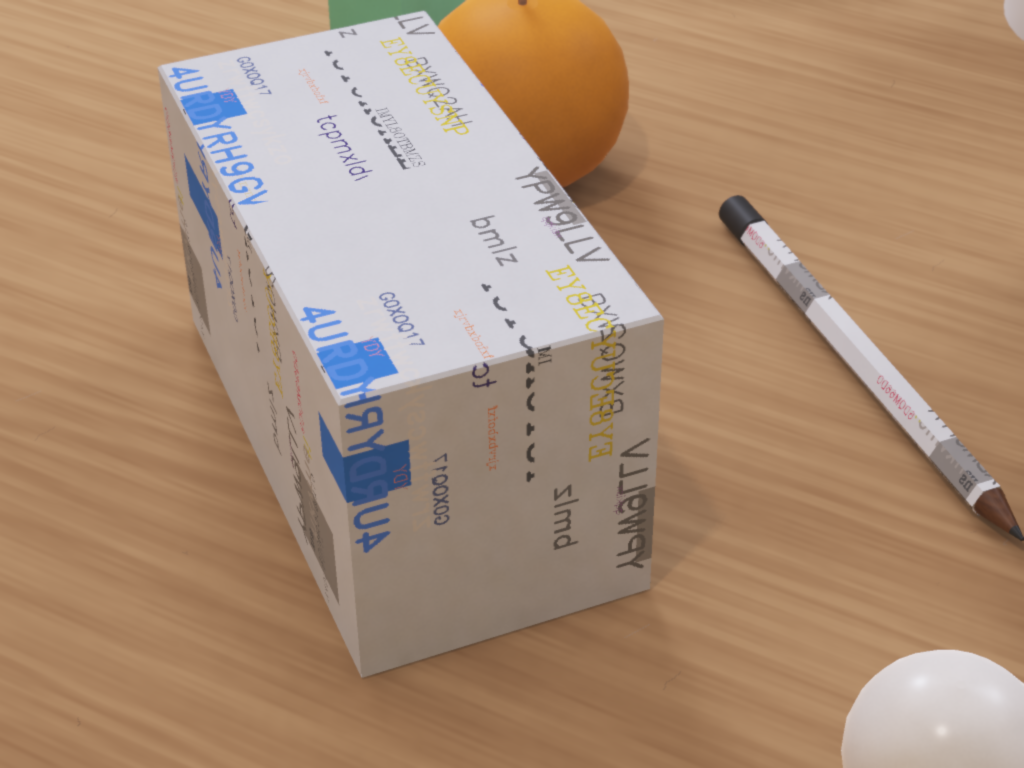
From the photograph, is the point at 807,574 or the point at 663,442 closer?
the point at 807,574

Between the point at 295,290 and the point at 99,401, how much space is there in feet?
0.375

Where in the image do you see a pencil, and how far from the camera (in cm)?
(871, 366), 48.6 cm

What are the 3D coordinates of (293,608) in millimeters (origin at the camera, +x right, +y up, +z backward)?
(-49, -50, -435)

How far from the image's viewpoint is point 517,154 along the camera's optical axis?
17.11 inches

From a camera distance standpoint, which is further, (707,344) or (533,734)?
(707,344)

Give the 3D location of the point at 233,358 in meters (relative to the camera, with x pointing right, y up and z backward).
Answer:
(-0.067, 0.006, -0.470)

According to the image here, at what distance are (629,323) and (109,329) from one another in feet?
0.591

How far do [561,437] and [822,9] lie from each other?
293mm

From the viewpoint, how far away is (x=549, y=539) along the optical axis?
0.415 m

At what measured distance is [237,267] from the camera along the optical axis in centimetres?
43.3

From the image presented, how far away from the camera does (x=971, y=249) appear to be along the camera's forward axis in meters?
0.538

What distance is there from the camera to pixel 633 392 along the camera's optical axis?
0.399 m

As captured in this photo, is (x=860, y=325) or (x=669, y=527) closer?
(x=669, y=527)

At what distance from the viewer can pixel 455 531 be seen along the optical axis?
403 mm

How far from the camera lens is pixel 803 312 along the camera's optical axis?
0.512 m

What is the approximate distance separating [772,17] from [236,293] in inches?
10.37

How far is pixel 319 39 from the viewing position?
474mm
